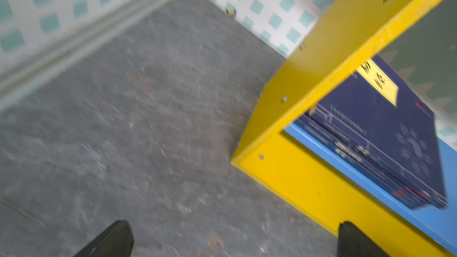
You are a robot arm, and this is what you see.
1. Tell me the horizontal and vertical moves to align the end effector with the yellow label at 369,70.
173 mm to the right / 17 mm up
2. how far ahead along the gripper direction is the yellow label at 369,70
Roughly 192 mm
